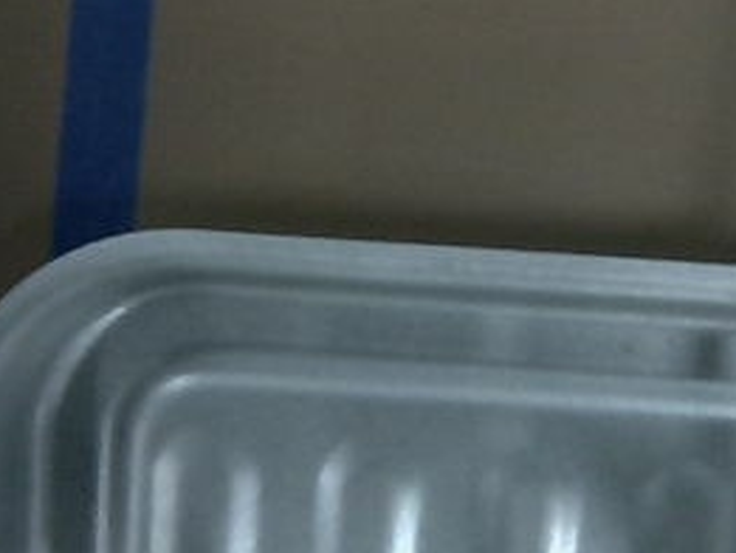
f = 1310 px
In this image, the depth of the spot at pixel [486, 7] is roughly 15.9 cm.
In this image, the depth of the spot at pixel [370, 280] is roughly 15.4 cm.
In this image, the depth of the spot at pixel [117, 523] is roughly 16.6 cm.
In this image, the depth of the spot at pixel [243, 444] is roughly 16.4 cm.
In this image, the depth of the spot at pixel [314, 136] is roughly 16.3 cm.
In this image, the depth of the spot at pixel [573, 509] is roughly 16.3 cm.
